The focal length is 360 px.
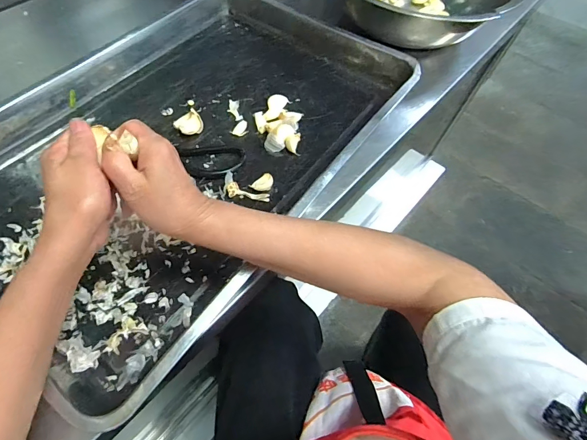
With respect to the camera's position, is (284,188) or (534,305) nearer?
(284,188)

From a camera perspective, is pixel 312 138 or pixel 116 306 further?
pixel 312 138

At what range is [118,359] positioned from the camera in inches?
12.86

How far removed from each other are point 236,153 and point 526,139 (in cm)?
131.7

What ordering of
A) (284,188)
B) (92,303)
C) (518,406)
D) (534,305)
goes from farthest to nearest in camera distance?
(534,305)
(284,188)
(92,303)
(518,406)

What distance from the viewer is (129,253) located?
383mm

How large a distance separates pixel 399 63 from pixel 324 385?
47.4cm

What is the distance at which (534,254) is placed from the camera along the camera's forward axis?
1.261 metres

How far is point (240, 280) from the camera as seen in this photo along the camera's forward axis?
0.343 metres

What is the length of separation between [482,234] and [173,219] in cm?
121.3

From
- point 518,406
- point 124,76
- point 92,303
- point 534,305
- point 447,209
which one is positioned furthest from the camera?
point 447,209

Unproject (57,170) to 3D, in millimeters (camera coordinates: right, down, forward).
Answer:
(-183, -38, 257)

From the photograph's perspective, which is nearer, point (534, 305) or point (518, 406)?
point (518, 406)

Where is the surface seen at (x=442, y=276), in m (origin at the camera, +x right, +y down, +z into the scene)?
(0.120, 0.046, 0.315)

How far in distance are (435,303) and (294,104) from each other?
13.39 inches

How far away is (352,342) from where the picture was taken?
1114mm

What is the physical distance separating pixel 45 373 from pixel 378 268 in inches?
10.99

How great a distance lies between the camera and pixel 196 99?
510 millimetres

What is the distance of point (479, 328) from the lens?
11.04 inches

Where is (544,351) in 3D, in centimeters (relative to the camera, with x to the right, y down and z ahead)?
(16.2, 8.6, 26.2)

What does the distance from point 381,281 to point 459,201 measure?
4.041 ft

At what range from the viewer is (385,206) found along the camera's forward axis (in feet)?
4.660

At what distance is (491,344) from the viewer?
26.9cm
